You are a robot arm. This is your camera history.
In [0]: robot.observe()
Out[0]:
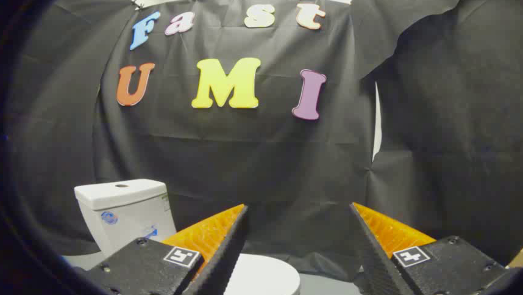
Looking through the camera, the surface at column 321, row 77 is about 99.3 centimeters away.
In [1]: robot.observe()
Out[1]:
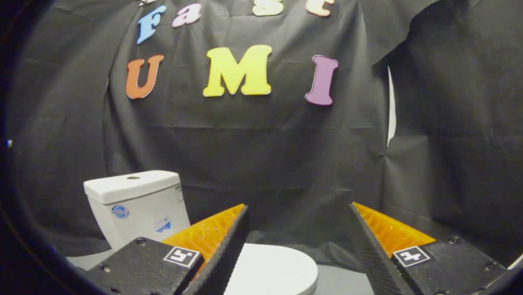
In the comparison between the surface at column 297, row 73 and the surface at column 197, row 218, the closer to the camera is the surface at column 297, row 73.
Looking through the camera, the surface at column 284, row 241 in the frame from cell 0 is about 117.1 centimeters away.
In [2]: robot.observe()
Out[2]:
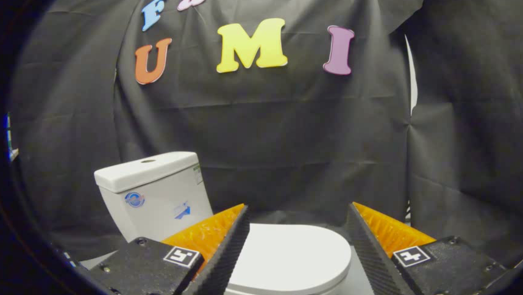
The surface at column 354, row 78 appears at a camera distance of 88.4 centimeters.
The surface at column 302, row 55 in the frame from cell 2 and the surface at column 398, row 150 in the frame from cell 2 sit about 76.7 centimeters from each other.
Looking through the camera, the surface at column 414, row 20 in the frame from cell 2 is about 44.3 centimeters away.
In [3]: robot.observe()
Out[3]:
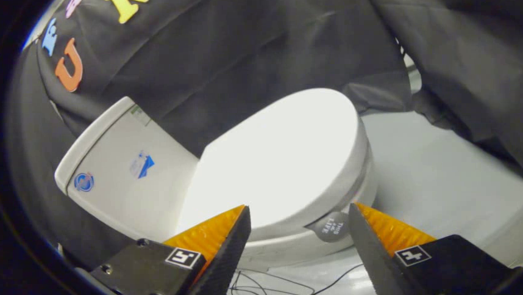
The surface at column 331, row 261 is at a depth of 45.0 centimeters.
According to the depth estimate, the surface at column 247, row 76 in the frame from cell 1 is 101.3 centimeters from the camera.
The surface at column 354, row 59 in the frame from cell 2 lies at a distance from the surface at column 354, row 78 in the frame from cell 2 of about 12.0 centimeters.
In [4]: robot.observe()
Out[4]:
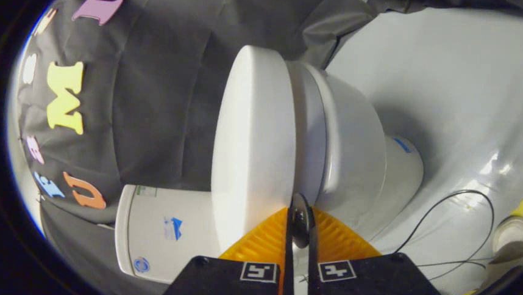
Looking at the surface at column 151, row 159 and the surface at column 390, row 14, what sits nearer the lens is the surface at column 390, row 14.
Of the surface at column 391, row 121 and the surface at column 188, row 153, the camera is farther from the surface at column 188, row 153.
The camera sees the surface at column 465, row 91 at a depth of 23.7 centimeters.
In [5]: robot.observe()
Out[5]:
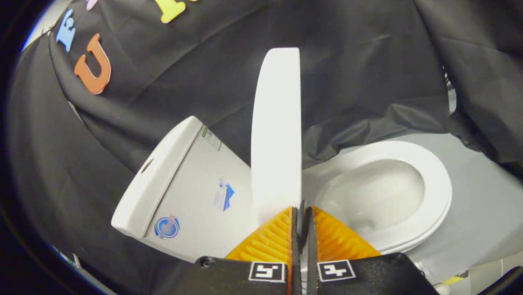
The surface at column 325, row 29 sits 71.7 centimeters from the camera.
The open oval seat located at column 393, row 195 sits 43.8 centimeters from the camera.
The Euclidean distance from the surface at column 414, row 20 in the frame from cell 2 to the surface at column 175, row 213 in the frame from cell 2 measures 121.4 centimeters.
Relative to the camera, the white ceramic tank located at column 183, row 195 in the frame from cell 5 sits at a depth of 35.3 centimeters.
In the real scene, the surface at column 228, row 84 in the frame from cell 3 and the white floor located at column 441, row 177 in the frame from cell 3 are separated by 105.5 centimeters, point to point.
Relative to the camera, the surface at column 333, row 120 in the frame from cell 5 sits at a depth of 108.4 centimeters.
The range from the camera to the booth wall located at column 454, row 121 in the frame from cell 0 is 32.7 centimeters.
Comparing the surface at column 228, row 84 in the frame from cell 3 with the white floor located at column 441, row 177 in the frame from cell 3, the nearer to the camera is the white floor located at column 441, row 177 in the frame from cell 3.
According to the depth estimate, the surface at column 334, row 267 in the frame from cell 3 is 42.9 centimeters from the camera.
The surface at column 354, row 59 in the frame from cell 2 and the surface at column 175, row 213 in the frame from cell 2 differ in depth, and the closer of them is the surface at column 175, row 213 in the frame from cell 2.
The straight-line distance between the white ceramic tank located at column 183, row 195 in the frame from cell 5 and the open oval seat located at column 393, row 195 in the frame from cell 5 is 51.8 centimeters.
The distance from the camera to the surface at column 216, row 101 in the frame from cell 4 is 98.0 centimeters.
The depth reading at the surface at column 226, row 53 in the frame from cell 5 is 79.0 centimeters.
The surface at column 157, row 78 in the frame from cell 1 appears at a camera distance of 109.2 centimeters.
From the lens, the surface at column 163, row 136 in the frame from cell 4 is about 96.5 centimeters away.
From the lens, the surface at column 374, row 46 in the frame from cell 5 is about 71.7 centimeters away.
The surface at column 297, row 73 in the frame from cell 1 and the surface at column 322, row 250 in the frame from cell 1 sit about 130.2 centimeters from each other.
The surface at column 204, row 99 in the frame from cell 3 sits 102.6 centimeters from the camera.
